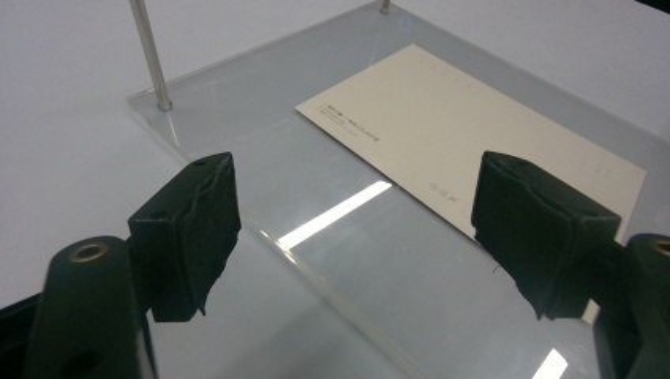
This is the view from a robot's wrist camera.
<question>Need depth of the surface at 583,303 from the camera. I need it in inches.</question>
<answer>3.0 inches.</answer>
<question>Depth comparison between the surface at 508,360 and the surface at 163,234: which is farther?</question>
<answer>The surface at 508,360.</answer>
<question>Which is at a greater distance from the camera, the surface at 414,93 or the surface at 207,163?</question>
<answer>The surface at 414,93.</answer>
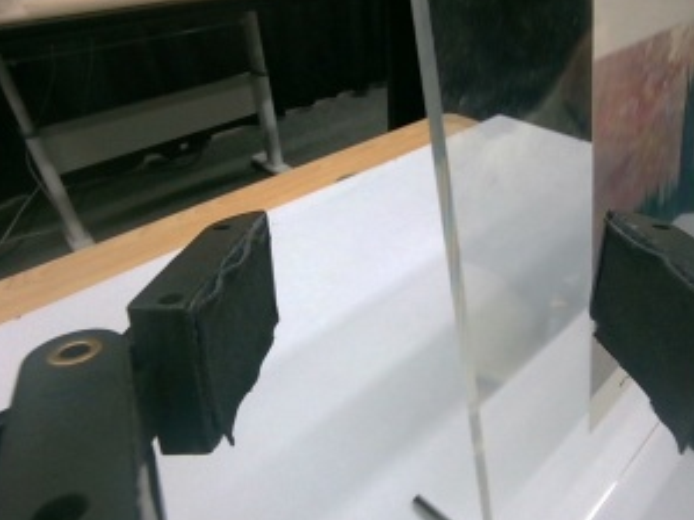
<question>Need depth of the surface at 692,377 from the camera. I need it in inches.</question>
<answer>3.0 inches.</answer>
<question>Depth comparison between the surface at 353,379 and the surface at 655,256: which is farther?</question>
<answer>The surface at 353,379.</answer>
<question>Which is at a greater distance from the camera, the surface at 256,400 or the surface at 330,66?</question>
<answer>The surface at 330,66.</answer>
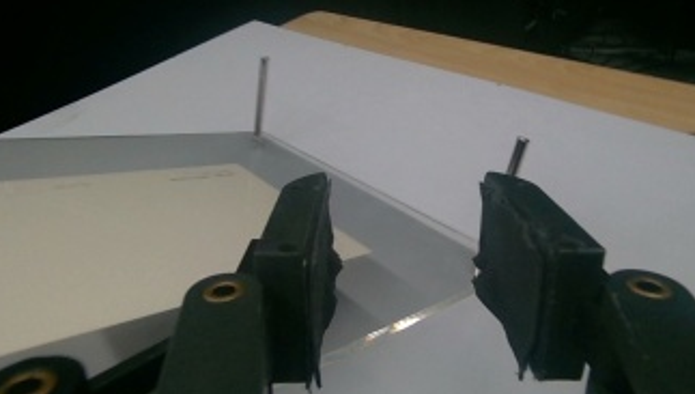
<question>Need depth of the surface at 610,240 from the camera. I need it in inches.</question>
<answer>9.6 inches.</answer>
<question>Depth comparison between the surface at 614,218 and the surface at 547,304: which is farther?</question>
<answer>The surface at 614,218.</answer>
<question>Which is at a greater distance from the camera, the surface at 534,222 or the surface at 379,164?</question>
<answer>The surface at 379,164.</answer>
